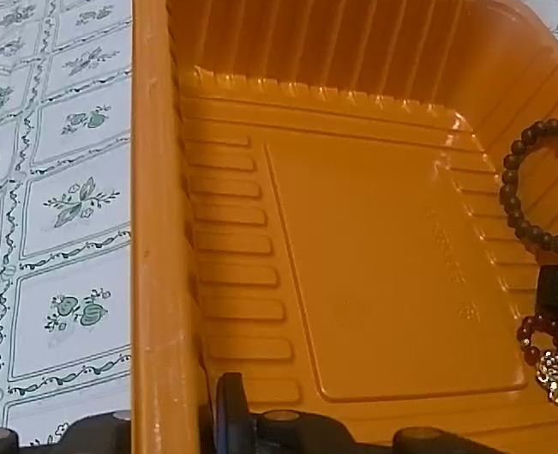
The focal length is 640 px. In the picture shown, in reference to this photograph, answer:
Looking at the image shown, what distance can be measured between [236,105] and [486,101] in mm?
133

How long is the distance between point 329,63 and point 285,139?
5.5 centimetres

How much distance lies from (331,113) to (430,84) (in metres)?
0.064

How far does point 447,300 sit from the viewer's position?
0.241 m

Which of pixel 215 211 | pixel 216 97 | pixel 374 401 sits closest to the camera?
pixel 374 401

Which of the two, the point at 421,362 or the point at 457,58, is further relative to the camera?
the point at 457,58

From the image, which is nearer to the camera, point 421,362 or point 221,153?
point 421,362

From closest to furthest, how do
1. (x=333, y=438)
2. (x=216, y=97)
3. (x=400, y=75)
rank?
(x=333, y=438) → (x=216, y=97) → (x=400, y=75)

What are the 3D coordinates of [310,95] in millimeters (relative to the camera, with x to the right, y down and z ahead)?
(16, -64, 309)

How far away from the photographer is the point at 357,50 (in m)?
0.309

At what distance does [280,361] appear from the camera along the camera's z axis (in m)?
0.203

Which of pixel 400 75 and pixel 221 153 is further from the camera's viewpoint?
pixel 400 75

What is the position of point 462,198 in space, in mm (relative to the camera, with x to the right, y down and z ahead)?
(84, -13, 285)

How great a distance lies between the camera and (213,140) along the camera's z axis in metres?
0.266

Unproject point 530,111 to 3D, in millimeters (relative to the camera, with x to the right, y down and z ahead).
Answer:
(123, -55, 290)

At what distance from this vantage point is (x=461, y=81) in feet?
1.077

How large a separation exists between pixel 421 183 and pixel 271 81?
0.284 ft

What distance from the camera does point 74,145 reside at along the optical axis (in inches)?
16.97

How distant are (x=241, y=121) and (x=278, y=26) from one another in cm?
5.2

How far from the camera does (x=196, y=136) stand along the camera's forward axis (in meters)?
0.265

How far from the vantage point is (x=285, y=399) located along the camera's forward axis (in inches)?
7.62

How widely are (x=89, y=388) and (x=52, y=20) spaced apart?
43.2 centimetres

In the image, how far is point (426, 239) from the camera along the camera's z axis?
0.260 meters
